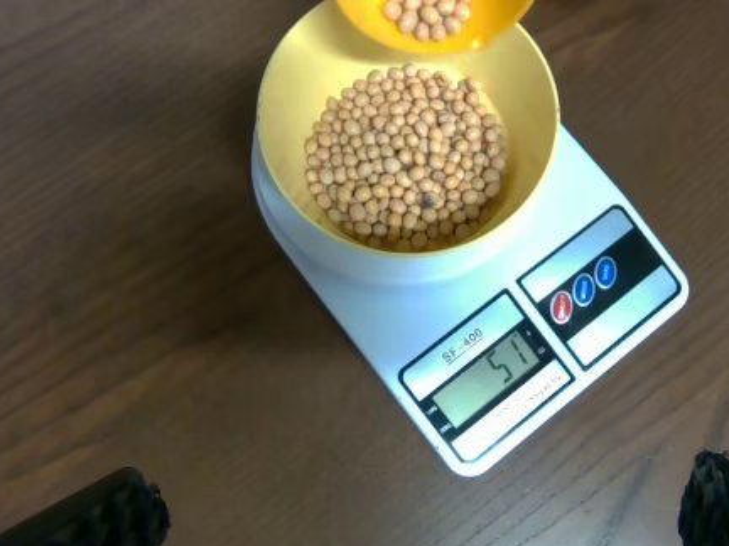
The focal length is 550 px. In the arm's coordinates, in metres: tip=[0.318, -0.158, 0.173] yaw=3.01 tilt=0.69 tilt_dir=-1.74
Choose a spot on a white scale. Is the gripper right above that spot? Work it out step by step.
White scale: pixel (517, 329)
Going straight down, the gripper lands at: (410, 458)
Gap right in the image ≈ 0.050 m
Gap up in the image ≈ 0.061 m
Image right, in the arm's axes = (cos(yaw), sin(yaw)) = (cos(3.01), sin(3.01)) = (-0.991, 0.131)
Image up, in the arm's axes = (-sin(yaw), cos(yaw)) = (-0.131, -0.991)
Move = gap right × image right + gap up × image up = 0.050 × (-0.991, 0.131) + 0.061 × (-0.131, -0.991) = (-0.058, -0.054) m
New position = tip + move = (0.318, -0.158) + (-0.058, -0.054) = (0.260, -0.212) m
Distance to move = √((-0.058)² + (-0.054)²) = 0.079 m
Lined up (within 0.02 m)? 0.079 ≥ 0.02, so no
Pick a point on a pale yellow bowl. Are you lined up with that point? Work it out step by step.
Pale yellow bowl: pixel (326, 56)
Going straight down, the gripper lands at: (410, 458)
Gap right in the image ≈ -0.039 m
Gap up in the image ≈ 0.172 m
Image right, in the arm's axes = (cos(yaw), sin(yaw)) = (cos(3.01), sin(3.01)) = (-0.991, 0.131)
Image up, in the arm's axes = (-sin(yaw), cos(yaw)) = (-0.131, -0.991)
Move = gap right × image right + gap up × image up = -0.039 × (-0.991, 0.131) + 0.172 × (-0.131, -0.991) = (0.016, -0.176) m
New position = tip + move = (0.318, -0.158) + (0.016, -0.176) = (0.334, -0.334) m
Distance to move = √(0.016² + (-0.176)²) = 0.177 m
Lined up (within 0.02 m)? 0.177 ≥ 0.02, so no
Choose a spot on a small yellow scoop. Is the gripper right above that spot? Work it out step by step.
Small yellow scoop: pixel (469, 39)
Going straight down, the gripper lands at: (410, 458)
Gap right in the image ≈ 0.023 m
Gap up in the image ≈ 0.172 m
Image right, in the arm's axes = (cos(yaw), sin(yaw)) = (cos(3.01), sin(3.01)) = (-0.991, 0.131)
Image up, in the arm's axes = (-sin(yaw), cos(yaw)) = (-0.131, -0.991)
Move = gap right × image right + gap up × image up = 0.023 × (-0.991, 0.131) + 0.172 × (-0.131, -0.991) = (-0.045, -0.167) m
New position = tip + move = (0.318, -0.158) + (-0.045, -0.167) = (0.273, -0.325) m
Distance to move = √((-0.045)² + (-0.167)²) = 0.173 m
Lined up (within 0.02 m)? 0.173 ≥ 0.02, so no
